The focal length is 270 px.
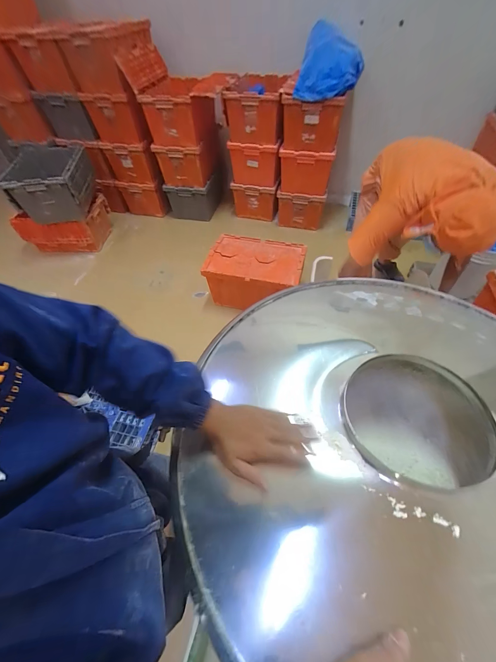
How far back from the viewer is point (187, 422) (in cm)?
39.2

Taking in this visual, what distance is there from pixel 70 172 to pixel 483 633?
267.1 cm

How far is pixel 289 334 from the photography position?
107.3cm

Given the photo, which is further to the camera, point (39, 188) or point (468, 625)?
point (39, 188)

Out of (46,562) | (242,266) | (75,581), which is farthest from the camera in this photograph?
(242,266)

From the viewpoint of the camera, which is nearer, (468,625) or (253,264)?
(468,625)

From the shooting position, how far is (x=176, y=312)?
2241mm

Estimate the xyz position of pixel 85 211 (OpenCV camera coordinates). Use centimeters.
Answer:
(-126.0, -92.7, 205.9)

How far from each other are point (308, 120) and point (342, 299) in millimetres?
2118

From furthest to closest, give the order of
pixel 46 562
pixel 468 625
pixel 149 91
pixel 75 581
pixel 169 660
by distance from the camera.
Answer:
pixel 149 91 → pixel 169 660 → pixel 468 625 → pixel 75 581 → pixel 46 562

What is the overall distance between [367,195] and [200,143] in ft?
4.86

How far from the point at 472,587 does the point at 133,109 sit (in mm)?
2853

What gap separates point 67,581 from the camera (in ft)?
0.52

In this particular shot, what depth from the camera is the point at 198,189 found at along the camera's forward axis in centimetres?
257.0

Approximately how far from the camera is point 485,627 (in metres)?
0.29

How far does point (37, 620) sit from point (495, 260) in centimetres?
223.1

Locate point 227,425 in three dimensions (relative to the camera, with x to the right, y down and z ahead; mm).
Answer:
(-32, 147, 413)

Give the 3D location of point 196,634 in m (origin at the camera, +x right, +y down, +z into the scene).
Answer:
(-0.114, 0.664, 0.583)

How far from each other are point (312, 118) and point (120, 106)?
146.6 cm

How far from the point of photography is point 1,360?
0.19 meters

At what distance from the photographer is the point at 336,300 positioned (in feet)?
2.21

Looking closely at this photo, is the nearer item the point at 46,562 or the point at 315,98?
the point at 46,562

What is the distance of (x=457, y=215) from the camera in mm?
816
